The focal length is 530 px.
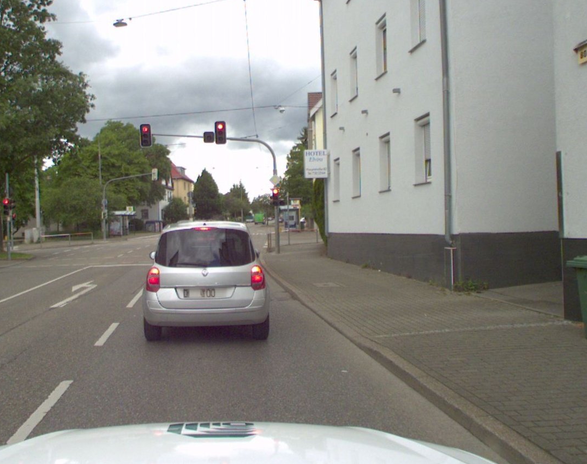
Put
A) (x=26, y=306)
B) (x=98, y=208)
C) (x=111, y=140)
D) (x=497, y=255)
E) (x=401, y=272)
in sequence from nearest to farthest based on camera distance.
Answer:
(x=26, y=306) < (x=497, y=255) < (x=401, y=272) < (x=98, y=208) < (x=111, y=140)

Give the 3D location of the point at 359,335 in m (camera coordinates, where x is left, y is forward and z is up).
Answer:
(-0.77, 7.09, -1.30)

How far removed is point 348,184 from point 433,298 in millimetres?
7904

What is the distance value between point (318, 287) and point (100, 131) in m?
67.1

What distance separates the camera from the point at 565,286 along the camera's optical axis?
7.49 m

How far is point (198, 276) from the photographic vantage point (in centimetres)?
649

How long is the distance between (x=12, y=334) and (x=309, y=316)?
4.57 meters

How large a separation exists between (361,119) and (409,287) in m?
6.18

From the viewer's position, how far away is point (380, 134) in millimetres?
14288

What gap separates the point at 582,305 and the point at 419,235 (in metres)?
5.71

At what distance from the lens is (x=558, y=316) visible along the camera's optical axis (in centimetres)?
776

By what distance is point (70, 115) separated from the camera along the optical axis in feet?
85.2

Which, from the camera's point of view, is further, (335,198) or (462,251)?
(335,198)

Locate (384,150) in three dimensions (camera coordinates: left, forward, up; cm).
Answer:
(-225, 1450, 212)

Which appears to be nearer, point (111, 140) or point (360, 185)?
point (360, 185)

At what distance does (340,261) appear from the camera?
17.8 meters

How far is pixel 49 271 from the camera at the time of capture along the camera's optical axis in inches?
688

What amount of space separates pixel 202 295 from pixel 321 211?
1399cm

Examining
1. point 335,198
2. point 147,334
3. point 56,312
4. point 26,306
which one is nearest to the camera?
point 147,334

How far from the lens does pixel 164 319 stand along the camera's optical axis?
642 centimetres

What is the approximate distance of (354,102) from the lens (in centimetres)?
1638

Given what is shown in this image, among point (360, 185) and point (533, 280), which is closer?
point (533, 280)

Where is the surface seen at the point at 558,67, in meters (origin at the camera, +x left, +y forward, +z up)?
(-3.34, 7.53, 2.12)
